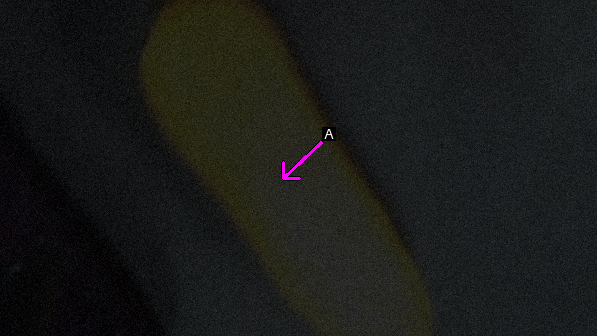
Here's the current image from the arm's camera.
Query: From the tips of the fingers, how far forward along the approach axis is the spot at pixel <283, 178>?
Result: Roughly 9.6 centimetres.
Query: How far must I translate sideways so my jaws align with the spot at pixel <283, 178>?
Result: 1.5 centimetres to the left.
